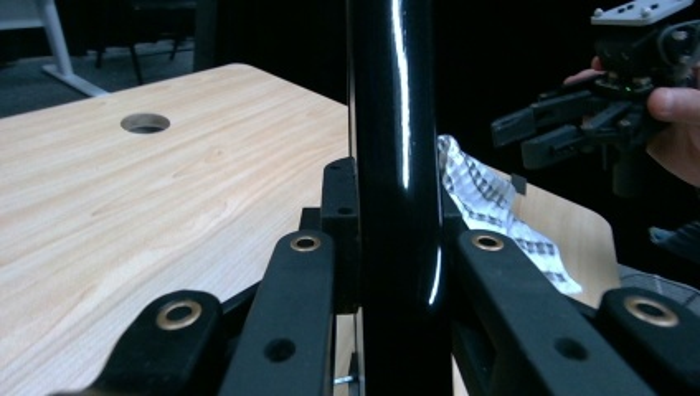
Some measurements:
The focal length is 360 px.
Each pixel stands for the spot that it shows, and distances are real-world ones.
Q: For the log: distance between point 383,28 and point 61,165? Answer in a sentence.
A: The estimated distance from point 61,165 to point 383,28 is 36.3 centimeters.
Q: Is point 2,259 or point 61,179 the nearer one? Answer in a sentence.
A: The nearer to the camera, of point 2,259 and point 61,179, is point 2,259.
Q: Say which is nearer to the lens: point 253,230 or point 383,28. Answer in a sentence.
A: Looking at point 253,230 and point 383,28, the camera sits closer to point 383,28.
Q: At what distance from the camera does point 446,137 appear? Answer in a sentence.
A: Relative to the camera, point 446,137 sits at a depth of 33.6 centimeters.
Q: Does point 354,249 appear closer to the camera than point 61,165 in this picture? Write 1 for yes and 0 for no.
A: 1
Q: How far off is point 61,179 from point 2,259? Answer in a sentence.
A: The vector from point 2,259 to point 61,179 has a length of 9.2 centimeters.
